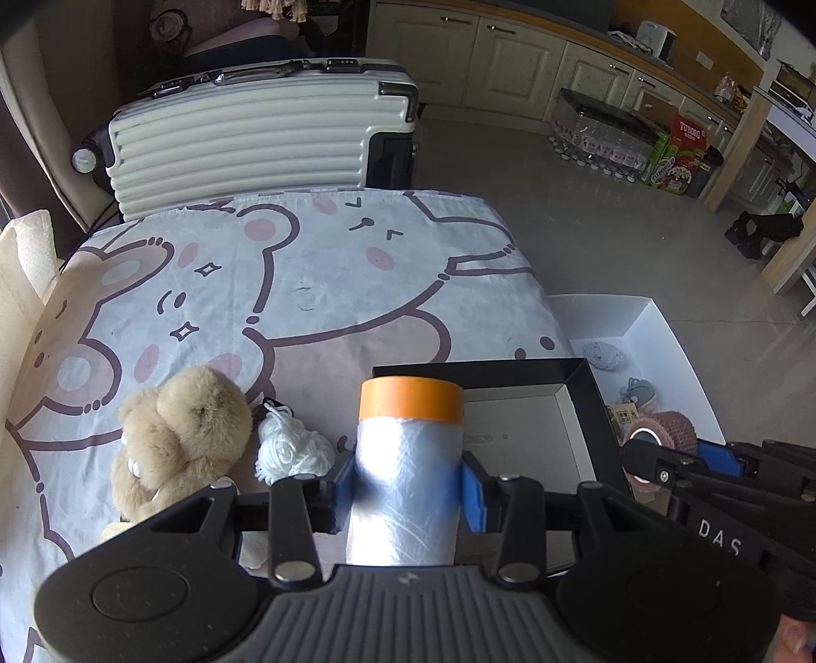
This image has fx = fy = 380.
**Question:** In camera-relative terms, what left/right, up/down and forward/back movement carries the tan plush toy at (185, 431) to the position of the orange-capped plastic roll at (403, 397)? [metres]
**Answer:** right by 0.16 m, up by 0.04 m, back by 0.11 m

**Question:** Quick one: the orange-capped plastic roll narrower than 0.036 m? True or false?
**Answer:** true

